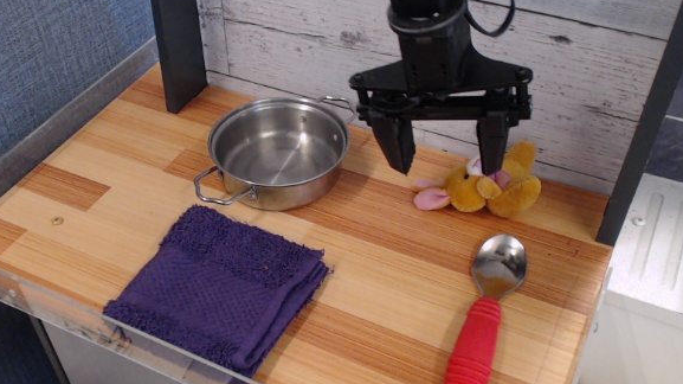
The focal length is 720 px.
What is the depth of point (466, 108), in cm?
40.8
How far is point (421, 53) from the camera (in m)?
0.38
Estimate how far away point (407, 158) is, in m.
0.46
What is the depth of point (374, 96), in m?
0.42
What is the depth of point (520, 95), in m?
0.39
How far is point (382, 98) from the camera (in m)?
0.42
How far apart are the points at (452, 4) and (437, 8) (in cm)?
1.5
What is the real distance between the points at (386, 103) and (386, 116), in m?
0.008
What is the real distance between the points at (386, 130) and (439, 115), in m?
0.03
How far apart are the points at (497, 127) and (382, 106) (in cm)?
6.7
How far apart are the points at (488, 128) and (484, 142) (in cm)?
1.1
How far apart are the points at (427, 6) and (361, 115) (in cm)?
9.3
